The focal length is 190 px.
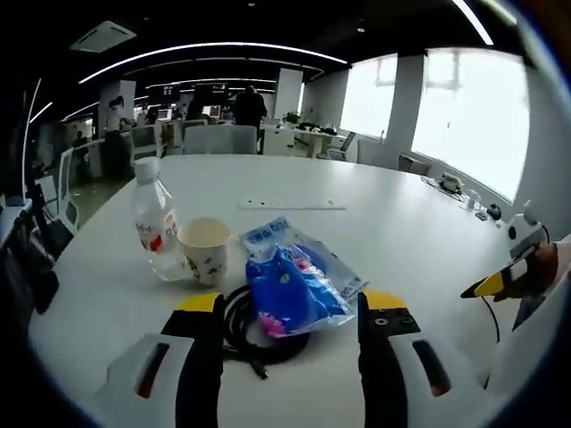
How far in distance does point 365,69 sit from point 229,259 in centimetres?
452.5

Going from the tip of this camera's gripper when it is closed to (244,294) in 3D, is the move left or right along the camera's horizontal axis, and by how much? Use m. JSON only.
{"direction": "left", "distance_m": 0.056}

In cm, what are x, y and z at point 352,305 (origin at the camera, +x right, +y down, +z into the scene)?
(9.0, 13.5, 24.0)

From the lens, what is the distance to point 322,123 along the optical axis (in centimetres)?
494.3

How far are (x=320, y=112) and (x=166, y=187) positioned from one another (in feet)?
17.862

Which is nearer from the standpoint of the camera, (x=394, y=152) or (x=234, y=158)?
(x=234, y=158)

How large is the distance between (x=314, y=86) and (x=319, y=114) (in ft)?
4.177

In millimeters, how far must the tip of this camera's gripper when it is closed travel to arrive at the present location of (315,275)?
141

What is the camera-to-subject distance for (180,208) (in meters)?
0.408

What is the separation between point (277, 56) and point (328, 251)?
18.235 ft

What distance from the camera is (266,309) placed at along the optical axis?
0.183m

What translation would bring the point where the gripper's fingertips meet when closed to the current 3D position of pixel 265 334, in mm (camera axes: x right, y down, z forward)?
(-28, 94, 63)

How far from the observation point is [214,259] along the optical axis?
0.213 meters

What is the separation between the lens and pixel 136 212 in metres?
0.166

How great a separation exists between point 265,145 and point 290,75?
3.504m

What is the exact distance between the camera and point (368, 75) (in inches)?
116.06

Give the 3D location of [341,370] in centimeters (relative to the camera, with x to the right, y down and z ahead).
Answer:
(5.7, 17.9, 15.1)

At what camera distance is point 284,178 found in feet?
2.212

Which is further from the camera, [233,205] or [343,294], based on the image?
[233,205]

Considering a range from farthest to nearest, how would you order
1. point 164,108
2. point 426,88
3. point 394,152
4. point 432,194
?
point 164,108 > point 426,88 > point 394,152 > point 432,194

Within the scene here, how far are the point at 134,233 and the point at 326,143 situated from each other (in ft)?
11.441

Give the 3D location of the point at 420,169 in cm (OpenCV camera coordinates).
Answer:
(163.3, -53.3, 192.6)

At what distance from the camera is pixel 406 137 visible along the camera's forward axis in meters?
2.340

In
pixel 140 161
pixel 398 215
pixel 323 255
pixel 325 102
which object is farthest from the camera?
pixel 325 102

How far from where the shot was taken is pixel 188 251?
197 millimetres

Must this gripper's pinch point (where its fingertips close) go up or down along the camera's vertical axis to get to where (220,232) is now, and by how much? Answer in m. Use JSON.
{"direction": "up", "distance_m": 0.024}

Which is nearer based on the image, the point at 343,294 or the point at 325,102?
the point at 343,294
